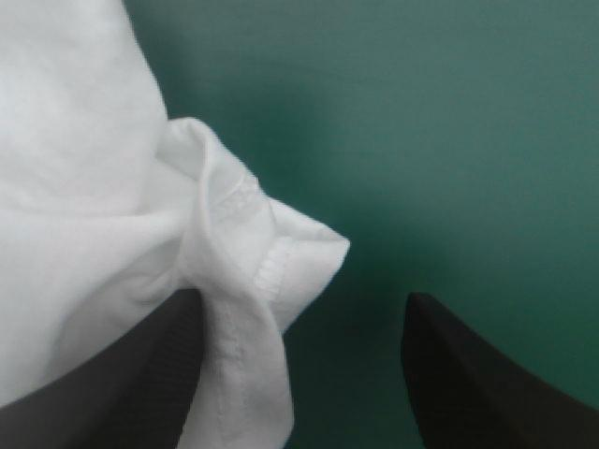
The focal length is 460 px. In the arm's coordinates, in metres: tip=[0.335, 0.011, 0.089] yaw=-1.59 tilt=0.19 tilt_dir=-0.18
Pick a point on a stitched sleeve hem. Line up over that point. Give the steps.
Stitched sleeve hem: at (267, 267)
Spot straight below the gripper: (301, 305)
Gap right in the image ≈ -0.009 m
Gap up in the image ≈ 0.016 m
Image right, in the arm's axes = (cos(yaw), sin(yaw)) = (cos(-1.59), sin(-1.59)) = (-0.019, -1.000)
Image up, in the arm's axes = (-sin(yaw), cos(yaw)) = (1.000, -0.019)
Move = gap right * image right + gap up * image up = -0.009 * (-0.019, -1.000) + 0.016 * (1.000, -0.019) = (0.016, 0.009) m
New position = tip + move = (0.335, 0.011) + (0.016, 0.009) = (0.351, 0.020) m
Length of the move = sqrt(0.016^2 + 0.009^2) = 0.018 m
Lined up already (within 0.02 m)? 0.018 < 0.02, so yes
